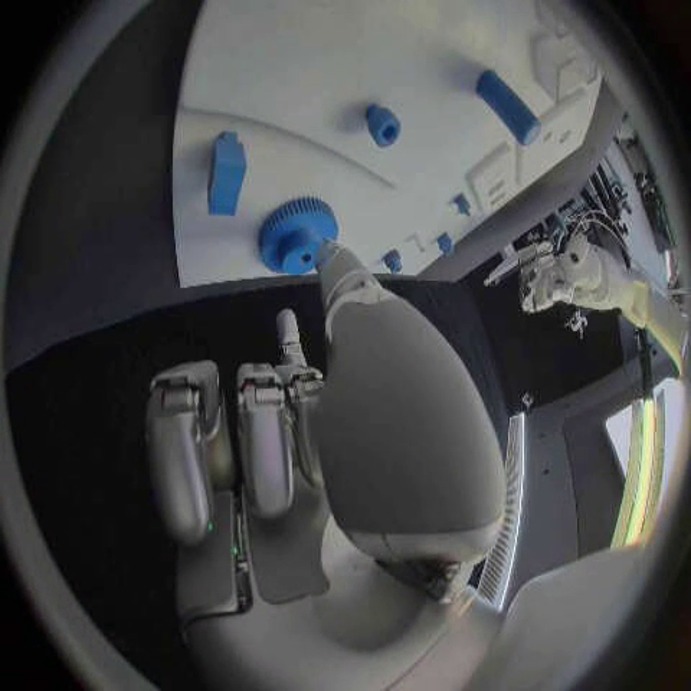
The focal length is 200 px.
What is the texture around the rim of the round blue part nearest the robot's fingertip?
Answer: Ridged, with many small teeth
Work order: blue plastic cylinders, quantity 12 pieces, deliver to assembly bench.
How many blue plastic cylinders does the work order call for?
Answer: The work order calls for 12 pieces.
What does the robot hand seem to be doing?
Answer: Reaching for or handling a blue part
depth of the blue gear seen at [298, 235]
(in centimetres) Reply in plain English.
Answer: Roughly 12.0 cm from the viewpoint.
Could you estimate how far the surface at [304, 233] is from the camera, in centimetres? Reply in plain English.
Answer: 12.1 cm.
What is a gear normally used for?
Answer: It passes turning motion from one part of a machine to another.
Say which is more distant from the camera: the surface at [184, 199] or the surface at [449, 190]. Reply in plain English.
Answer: Looks like the surface at [449, 190].
